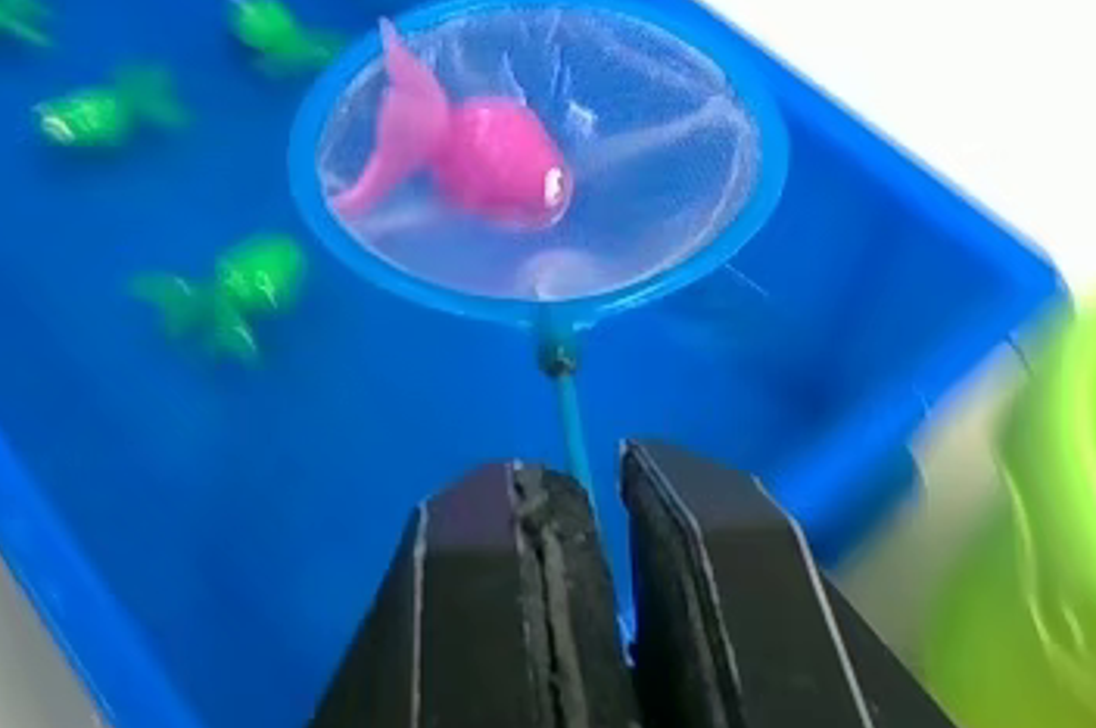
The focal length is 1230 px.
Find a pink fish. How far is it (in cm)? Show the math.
Pixel: (490, 160)
Opposite edges: (379, 123), (570, 177)
Span in pixels = √((570 - 379)² + (177 - 123)²) = 198 px
True span ≈ 3.1 cm
Distance = focal length · true span / span in pixels = 1230 · 3.1 / 198 = 19.3 cm
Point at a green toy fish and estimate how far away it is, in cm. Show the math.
Pixel: (259, 272)
Opposite edges: (165, 330), (304, 282)
Span in pixels = √((304 - 165)² + (330 - 282)²) = 147 px
True span ≈ 3.4 cm
Distance = focal length · true span / span in pixels = 1230 · 3.4 / 147 = 28.4 cm
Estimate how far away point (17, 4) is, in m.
0.348
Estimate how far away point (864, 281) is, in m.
0.269
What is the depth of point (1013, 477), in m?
0.201
